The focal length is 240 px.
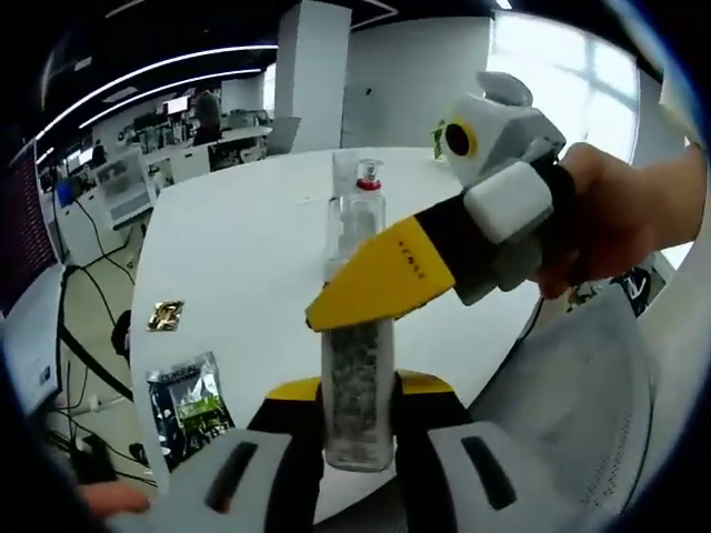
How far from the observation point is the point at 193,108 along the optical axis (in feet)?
8.022

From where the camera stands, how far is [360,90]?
280.0 cm

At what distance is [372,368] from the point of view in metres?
0.083

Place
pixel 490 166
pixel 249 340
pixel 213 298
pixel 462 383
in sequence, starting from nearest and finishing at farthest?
1. pixel 490 166
2. pixel 462 383
3. pixel 249 340
4. pixel 213 298

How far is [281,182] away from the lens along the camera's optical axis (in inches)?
28.72

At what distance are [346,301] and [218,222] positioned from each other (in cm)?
56.4

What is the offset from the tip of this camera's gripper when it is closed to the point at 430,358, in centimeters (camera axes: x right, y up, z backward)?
(9.5, -6.8, -15.6)

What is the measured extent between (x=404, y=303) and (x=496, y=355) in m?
0.305

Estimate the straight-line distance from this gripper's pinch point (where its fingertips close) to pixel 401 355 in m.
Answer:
0.178

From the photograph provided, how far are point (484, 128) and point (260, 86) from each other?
556.6 centimetres

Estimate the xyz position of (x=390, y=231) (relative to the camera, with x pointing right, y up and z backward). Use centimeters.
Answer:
(1.0, 1.1, -7.3)

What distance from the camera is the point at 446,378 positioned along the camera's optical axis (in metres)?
0.257

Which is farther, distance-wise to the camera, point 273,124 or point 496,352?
point 273,124

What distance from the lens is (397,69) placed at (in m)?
2.260

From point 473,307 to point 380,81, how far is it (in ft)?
11.220

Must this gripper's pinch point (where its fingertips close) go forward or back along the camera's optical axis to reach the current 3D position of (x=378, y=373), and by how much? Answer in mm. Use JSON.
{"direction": "back", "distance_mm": 41}

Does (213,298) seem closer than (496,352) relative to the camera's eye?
No

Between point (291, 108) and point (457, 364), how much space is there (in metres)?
2.948

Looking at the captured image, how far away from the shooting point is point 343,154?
33.4cm

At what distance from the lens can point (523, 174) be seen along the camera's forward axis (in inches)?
2.46

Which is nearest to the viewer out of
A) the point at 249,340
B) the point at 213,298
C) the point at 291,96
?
the point at 249,340

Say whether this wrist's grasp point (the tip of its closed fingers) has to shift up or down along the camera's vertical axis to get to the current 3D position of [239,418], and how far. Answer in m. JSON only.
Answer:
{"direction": "down", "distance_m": 0.116}

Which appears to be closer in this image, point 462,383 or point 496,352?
point 462,383

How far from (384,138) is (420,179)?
2.506m

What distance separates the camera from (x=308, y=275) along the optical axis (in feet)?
1.255

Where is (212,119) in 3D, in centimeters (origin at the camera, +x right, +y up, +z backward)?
(-232.0, 233.2, -260.9)

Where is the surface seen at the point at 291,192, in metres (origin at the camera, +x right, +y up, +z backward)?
(-0.204, 0.223, -0.658)
